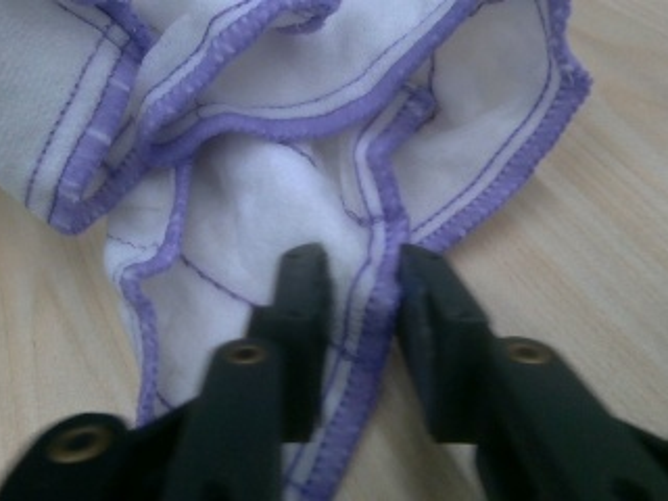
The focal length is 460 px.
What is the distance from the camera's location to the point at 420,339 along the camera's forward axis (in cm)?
7.6

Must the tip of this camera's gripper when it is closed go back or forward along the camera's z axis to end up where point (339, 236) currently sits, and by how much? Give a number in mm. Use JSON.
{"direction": "back", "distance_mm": 18}

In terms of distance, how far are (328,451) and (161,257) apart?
0.184 feet

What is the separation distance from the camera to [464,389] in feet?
0.23

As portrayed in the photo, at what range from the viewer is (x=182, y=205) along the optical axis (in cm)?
10.8

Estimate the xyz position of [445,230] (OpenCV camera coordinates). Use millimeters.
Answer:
(24, -4, 97)

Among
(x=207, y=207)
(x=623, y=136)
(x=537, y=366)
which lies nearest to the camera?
(x=537, y=366)

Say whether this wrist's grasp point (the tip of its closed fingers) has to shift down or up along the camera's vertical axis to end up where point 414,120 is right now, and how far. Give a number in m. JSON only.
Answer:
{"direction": "up", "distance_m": 0.038}

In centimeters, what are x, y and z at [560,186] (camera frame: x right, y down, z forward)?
(6.2, -1.8, 12.7)

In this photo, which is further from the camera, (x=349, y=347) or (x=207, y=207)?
(x=207, y=207)

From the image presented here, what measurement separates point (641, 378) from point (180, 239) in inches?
4.30

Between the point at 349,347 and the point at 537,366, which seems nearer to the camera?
the point at 537,366

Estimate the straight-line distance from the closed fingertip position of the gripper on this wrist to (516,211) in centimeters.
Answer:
4.9

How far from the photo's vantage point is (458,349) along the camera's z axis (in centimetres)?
6.9

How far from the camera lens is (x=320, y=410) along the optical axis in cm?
8.2

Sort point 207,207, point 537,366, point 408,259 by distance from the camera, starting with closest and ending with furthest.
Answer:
point 537,366, point 408,259, point 207,207

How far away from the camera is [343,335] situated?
0.09 meters

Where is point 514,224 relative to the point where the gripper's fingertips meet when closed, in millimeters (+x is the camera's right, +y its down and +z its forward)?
(44, -13, 10)

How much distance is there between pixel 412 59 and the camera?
3.70 inches

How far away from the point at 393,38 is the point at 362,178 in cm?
3.0

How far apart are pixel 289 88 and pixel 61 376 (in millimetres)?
95

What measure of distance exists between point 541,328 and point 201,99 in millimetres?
95

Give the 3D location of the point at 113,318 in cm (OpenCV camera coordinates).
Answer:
(-5.8, 1.8, 11.6)

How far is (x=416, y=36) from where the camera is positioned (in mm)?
93

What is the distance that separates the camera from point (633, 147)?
0.13 metres

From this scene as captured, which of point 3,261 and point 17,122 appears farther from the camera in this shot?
point 3,261

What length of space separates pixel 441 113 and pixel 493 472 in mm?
77
